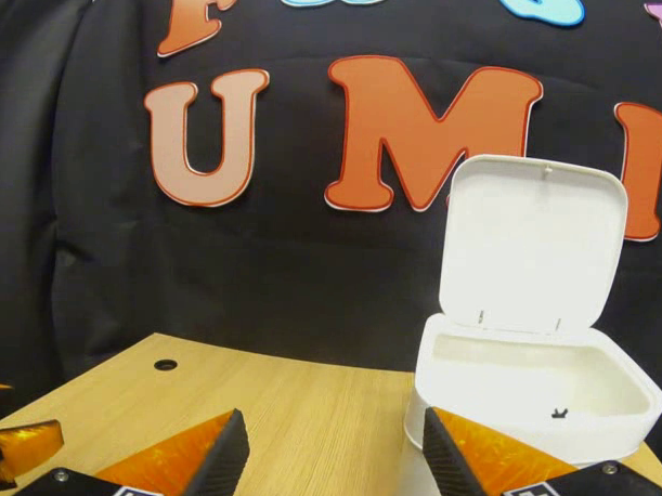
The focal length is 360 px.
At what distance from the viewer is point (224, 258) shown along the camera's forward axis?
0.69 metres

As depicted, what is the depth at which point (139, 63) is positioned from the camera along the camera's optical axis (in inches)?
22.81

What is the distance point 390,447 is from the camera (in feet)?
1.44

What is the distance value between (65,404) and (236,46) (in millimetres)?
820

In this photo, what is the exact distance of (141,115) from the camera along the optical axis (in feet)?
2.06

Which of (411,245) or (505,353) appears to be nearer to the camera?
(505,353)

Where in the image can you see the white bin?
(533, 399)

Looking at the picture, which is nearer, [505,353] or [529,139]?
[505,353]

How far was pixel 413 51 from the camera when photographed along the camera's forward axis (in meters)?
0.47

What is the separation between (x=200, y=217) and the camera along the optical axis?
673 millimetres

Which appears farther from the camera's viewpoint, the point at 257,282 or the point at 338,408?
the point at 257,282

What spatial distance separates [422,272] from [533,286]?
0.936ft

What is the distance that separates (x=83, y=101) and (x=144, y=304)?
0.55 meters

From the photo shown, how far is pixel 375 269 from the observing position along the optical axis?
1.986 ft

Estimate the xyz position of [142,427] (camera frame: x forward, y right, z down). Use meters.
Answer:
(0.419, -0.301, 0.317)

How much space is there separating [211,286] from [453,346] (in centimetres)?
54.9

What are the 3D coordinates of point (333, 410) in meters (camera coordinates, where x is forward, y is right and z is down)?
(0.533, 0.004, 0.316)

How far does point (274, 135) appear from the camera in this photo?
0.58 m
